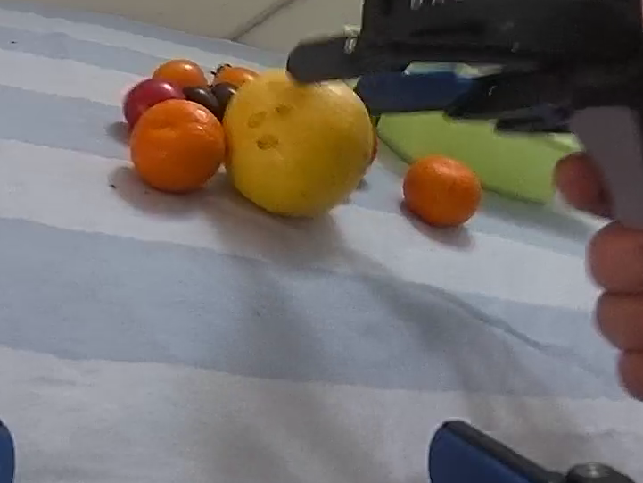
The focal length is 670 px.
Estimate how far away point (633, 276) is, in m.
0.155
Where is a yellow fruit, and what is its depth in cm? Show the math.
Pixel: (300, 145)
Opposite edges: (225, 131), (369, 161)
Apparent size = sqrt((369 - 225)^2 + (161 - 131)^2) = 147 px
Real size ≈ 6.4 cm
Depth = focal length * real size / apparent size = 670 * 6.4 / 147 = 29.2 cm
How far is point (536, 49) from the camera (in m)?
0.154
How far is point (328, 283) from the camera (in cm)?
26.6
